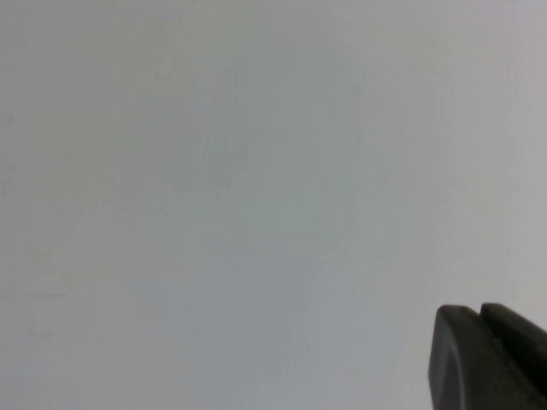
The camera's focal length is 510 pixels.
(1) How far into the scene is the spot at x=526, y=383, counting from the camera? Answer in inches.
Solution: 3.1 inches
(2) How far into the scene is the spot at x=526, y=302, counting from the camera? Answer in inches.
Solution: 18.5 inches
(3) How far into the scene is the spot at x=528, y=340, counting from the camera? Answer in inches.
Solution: 3.6 inches
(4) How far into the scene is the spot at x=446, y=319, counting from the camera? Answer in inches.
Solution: 4.1 inches
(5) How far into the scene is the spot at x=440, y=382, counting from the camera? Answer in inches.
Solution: 4.2 inches
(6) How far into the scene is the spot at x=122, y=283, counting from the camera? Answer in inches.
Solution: 18.5 inches
